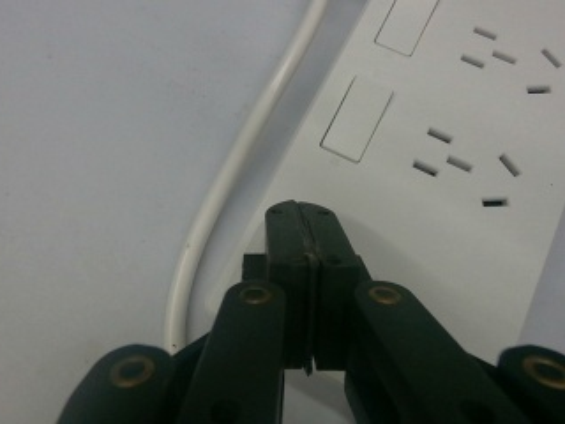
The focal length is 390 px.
Tell me the distance from the viewpoint to the rectangular switch. Use inches. No need to be exact. Write numbers in words.
five inches
Along the viewing direction, how far away is the strip? Use inches. No need to be exact. Write numbers in words.
five inches
Is the breadth of the rectangular switch smaller than 1 inch? Answer yes or no.
yes
